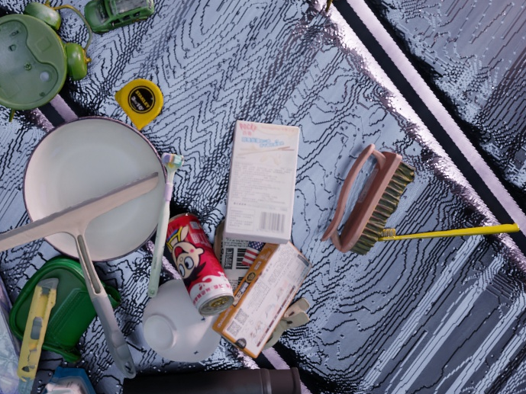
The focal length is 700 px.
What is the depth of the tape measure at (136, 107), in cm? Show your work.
Opposite edges: (129, 82), (155, 118)
Actual span across the line of sight ≈ 5.9 cm
Apparent span = sqrt((155 - 129)^2 + (118 - 82)^2) = 44 px
Distance from the camera = focal length * actual span / apparent span = 700 * 5.9 / 44 = 93.9 cm
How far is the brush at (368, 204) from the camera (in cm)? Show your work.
Opposite edges: (394, 152), (340, 251)
Actual span across the line of sight ≈ 14.9 cm
Apparent span = sqrt((394 - 340)^2 + (251 - 152)^2) = 113 px
Distance from the camera = focal length * actual span / apparent span = 700 * 14.9 / 113 = 92.3 cm
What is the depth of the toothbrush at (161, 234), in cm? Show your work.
Opposite edges: (171, 153), (155, 295)
Actual span across the line of sight ≈ 18.6 cm
Apparent span = sqrt((171 - 155)^2 + (295 - 153)^2) = 143 px
Distance from the camera = focal length * actual span / apparent span = 700 * 18.6 / 143 = 91.0 cm
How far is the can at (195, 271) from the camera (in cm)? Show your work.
Opposite edges: (174, 216), (221, 312)
Actual span across the line of sight ≈ 13.9 cm
Apparent span = sqrt((221 - 174)^2 + (312 - 216)^2) = 107 px
Distance from the camera = focal length * actual span / apparent span = 700 * 13.9 / 107 = 90.9 cm
